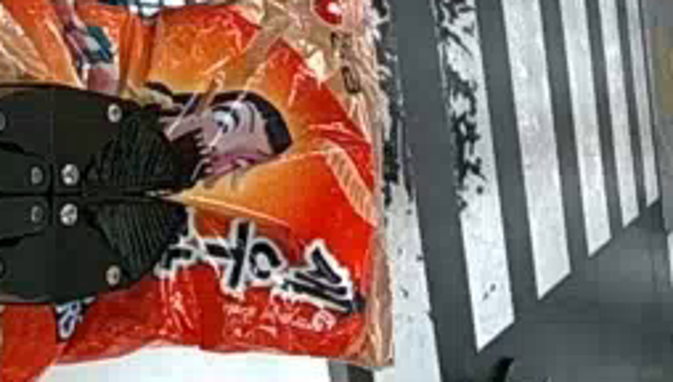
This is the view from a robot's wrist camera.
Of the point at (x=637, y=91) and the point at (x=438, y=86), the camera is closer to the point at (x=438, y=86).
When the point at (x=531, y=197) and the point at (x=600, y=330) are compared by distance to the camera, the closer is the point at (x=531, y=197).
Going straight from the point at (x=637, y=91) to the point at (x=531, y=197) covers 282 centimetres.
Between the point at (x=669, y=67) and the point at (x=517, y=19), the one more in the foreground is the point at (x=517, y=19).
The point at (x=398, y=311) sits 203 centimetres from the camera.
